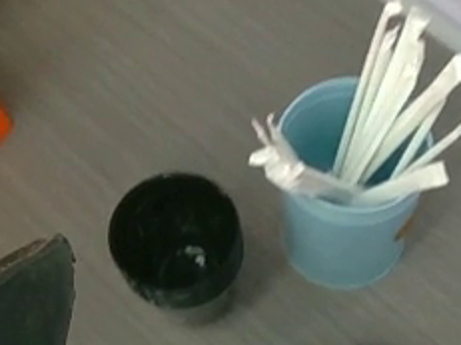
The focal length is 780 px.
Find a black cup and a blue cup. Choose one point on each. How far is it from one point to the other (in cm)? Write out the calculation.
Black cup: at (176, 244), depth ≈ 60.4 cm
Blue cup: at (344, 246), depth ≈ 56.7 cm
Gap in the image plane ≈ 12.8 cm
Depth gap = 60.4 - 56.7 = 3.7 cm
Distance = √(gap in the image plane² + depth gap²) = √(12.8² + 3.7²) = 13.3 cm
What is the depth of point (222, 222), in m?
0.56
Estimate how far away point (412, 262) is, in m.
0.66
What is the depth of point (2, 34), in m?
0.76
